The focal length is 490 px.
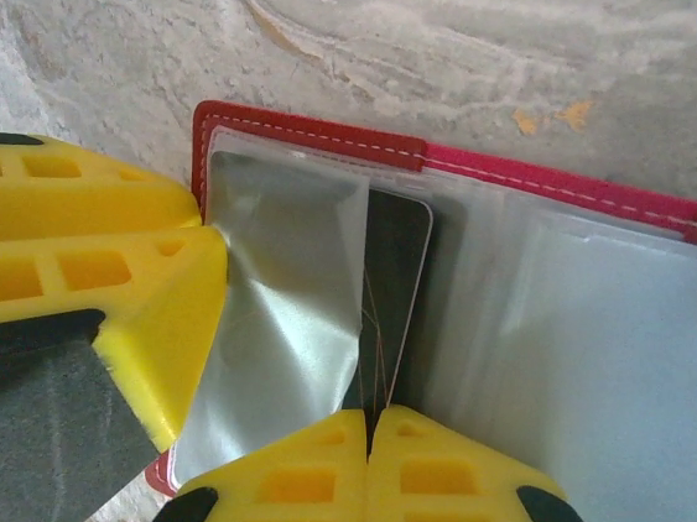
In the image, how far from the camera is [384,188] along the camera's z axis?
0.293 ft

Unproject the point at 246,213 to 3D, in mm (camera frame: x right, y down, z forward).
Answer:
(-23, -11, 109)

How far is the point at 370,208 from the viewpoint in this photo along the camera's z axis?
0.09 m

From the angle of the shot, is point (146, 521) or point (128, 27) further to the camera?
point (146, 521)

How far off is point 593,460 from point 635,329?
0.076ft

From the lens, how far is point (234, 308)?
116 millimetres

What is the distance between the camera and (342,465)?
2.78 inches

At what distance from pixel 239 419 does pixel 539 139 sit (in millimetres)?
94

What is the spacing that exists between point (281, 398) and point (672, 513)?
0.249 ft

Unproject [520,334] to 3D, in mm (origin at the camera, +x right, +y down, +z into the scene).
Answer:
(29, 12, 80)

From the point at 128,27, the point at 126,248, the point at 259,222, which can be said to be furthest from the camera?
the point at 128,27

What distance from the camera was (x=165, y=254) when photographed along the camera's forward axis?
9.3cm

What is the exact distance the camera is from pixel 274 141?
0.341 feet

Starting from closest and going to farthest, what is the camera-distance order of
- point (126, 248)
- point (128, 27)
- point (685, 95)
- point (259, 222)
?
point (685, 95), point (126, 248), point (259, 222), point (128, 27)

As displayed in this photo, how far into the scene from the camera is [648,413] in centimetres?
7.1

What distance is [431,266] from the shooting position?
87mm

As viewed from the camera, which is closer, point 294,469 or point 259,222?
point 294,469

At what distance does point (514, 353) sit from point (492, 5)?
5.8 centimetres

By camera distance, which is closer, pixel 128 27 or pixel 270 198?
pixel 270 198

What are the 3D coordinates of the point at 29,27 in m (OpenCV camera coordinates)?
(-0.102, -0.074, 0.154)

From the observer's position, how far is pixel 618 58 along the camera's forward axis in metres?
0.07

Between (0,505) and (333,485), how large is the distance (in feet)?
0.17

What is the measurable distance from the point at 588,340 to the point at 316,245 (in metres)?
0.05
